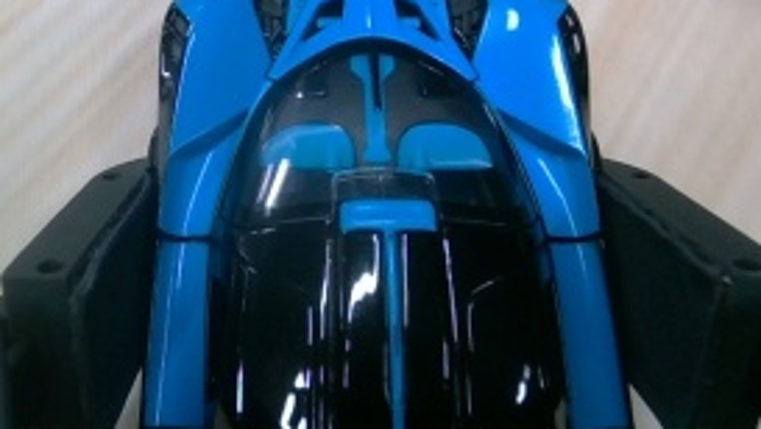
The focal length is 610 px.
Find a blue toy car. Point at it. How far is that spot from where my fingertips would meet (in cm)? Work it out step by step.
Where the fingertips would meet: at (364, 193), depth ~ 11.2 cm
Blue toy car: at (380, 357), depth ~ 6.7 cm
Forward = object depth - fingertip depth = 6.7 - 11.2 = -4.5 cm
Right of the fingertips ~ -0.3 cm
Down from the fingertips ~ 1.6 cm
Straight-line distance = sqrt(forward**2 + right**2 + down**2) = sqrt((-4.5)**2 + (-0.3)**2 + 1.6**2) = 4.8 cm
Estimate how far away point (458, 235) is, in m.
0.072
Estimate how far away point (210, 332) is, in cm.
7.3
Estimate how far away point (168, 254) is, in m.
0.076
